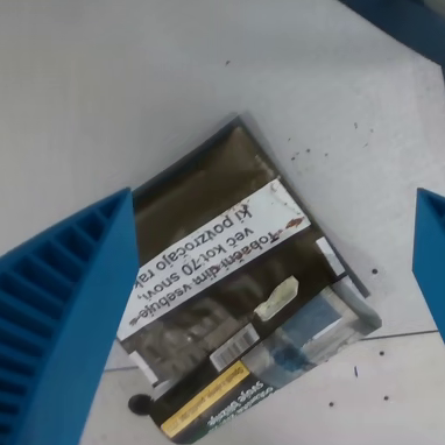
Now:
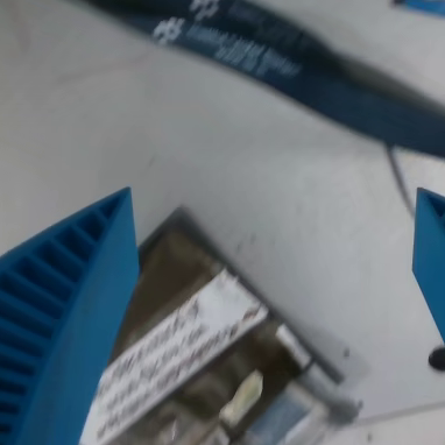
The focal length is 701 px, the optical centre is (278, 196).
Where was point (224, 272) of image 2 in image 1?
[275, 180]
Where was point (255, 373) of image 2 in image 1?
[292, 277]
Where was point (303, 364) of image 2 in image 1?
[337, 273]
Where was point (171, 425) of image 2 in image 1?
[204, 319]
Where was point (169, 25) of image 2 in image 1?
out of view
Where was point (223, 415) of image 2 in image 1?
[256, 312]
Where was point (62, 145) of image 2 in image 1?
[145, 37]
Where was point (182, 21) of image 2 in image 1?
out of view
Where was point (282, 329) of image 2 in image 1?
[321, 240]
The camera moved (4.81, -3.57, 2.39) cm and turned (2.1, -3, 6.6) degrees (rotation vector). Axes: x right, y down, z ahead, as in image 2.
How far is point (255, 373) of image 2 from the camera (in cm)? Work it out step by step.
Same point in image 1: (292, 277)
Lens distortion: small
Without the rotation = (292, 277) rotated by (-2.1, 3, -6.6) degrees = (340, 299)
Disparity in x = 340 - 255 = 85 px
Pixels from centre = 340 - 278 = 62 px
Depth = (focal length × move right - pixels from centre × move ahead) / disparity = (701 × 4.81 - 62 × 2.39) / 85 = (3371.81 - 148.18) / 85 = 3223.63 / 85 = 37.9 cm
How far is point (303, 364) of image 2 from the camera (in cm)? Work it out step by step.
Same point in image 1: (337, 273)
Lens distortion: small
Without the rotation = (337, 273) rotated by (-2.1, 3, -6.6) degrees = (385, 290)
Disparity in x = 385 - 303 = 82 px
Pixels from centre = 385 - 278 = 107 px
Depth = (focal length × move right - pixels from centre × move ahead) / disparity = (701 × 4.81 - 107 × 2.39) / 82 = (3371.81 - 255.73) / 82 = 3116.08 / 82 = 38.0 cm
